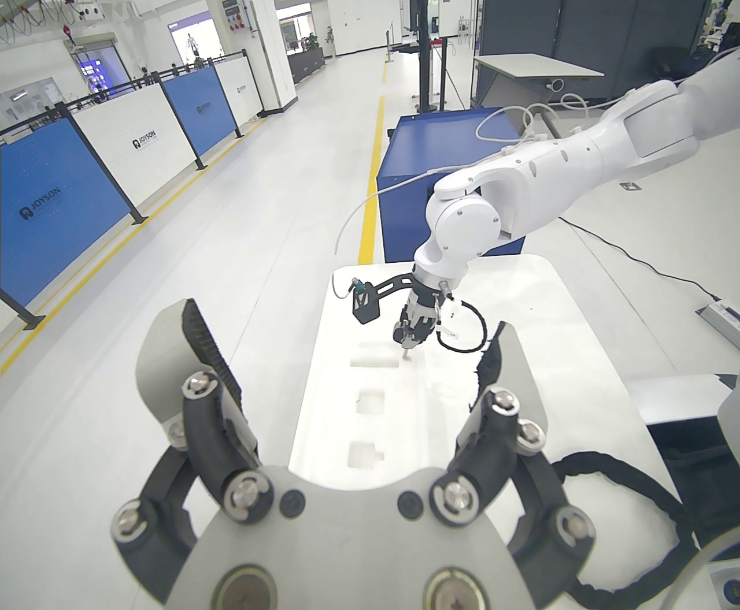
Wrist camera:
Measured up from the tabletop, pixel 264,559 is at 431 millimeters.
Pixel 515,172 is 368 millimeters above the tabletop.
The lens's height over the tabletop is 497 millimeters.
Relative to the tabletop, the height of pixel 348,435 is 25 millimeters.
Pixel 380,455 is 26 millimeters above the tabletop.
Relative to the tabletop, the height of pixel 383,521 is 427 millimeters.
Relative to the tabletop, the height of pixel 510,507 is 0 millimeters.
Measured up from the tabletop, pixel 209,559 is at 433 millimeters.
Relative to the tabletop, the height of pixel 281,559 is 431 millimeters.
